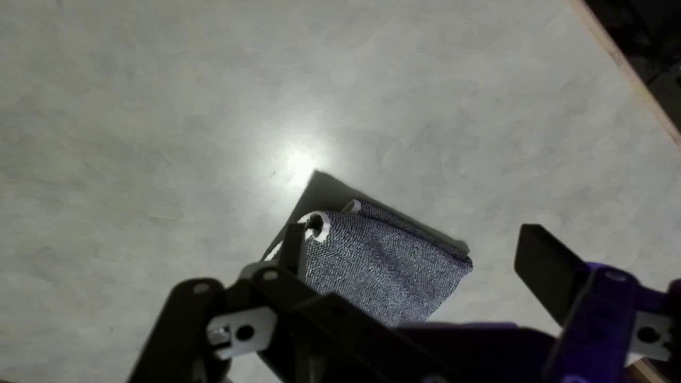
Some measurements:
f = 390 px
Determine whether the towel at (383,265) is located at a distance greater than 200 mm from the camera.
Yes.

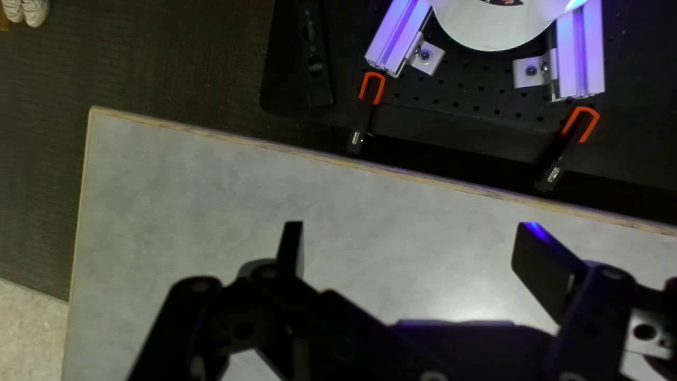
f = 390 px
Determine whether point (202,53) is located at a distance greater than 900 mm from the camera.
Yes.

